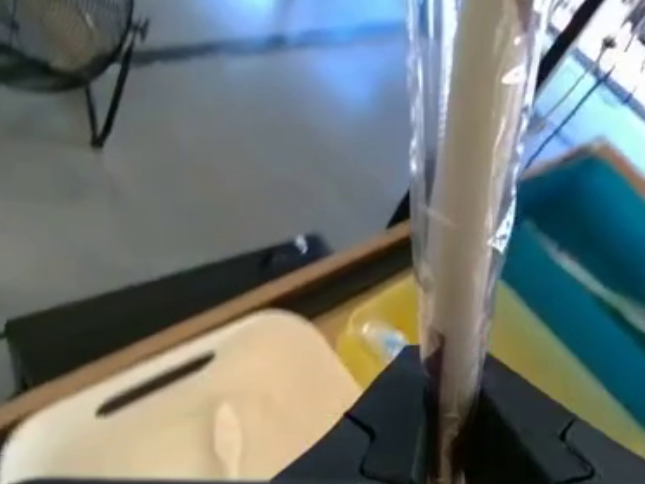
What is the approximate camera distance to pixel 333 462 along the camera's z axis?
61 millimetres

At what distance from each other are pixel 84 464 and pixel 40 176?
52.09 inches

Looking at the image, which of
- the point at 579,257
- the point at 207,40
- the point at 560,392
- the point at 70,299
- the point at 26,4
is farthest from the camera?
the point at 207,40

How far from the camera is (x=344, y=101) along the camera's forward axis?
207.8 centimetres

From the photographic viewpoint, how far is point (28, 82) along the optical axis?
58.91 inches

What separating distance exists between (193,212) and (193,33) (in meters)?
0.811

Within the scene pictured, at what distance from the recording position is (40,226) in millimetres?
1337

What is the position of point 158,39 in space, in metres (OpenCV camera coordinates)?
(-0.521, -0.654, 1.920)

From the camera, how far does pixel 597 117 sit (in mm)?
2536

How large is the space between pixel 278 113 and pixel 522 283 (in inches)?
61.76

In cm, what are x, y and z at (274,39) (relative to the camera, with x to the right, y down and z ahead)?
(-16.9, -75.5, 217.1)

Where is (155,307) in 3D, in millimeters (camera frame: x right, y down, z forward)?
(-204, 83, 718)

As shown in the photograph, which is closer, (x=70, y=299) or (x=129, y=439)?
(x=129, y=439)

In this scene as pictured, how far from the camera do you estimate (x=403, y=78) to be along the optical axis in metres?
2.342

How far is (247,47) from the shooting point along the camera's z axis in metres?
2.072

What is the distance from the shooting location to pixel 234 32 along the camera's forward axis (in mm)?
2108

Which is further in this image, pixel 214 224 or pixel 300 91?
pixel 300 91

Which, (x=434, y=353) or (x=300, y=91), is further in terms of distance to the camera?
(x=300, y=91)

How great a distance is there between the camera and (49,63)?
148.6cm

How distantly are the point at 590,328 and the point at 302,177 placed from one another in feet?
4.605

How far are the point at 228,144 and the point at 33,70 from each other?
1.671 feet

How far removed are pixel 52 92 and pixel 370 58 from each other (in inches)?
49.78

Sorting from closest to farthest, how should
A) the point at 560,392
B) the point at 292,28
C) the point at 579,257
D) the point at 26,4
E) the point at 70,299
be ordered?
the point at 560,392, the point at 579,257, the point at 70,299, the point at 26,4, the point at 292,28
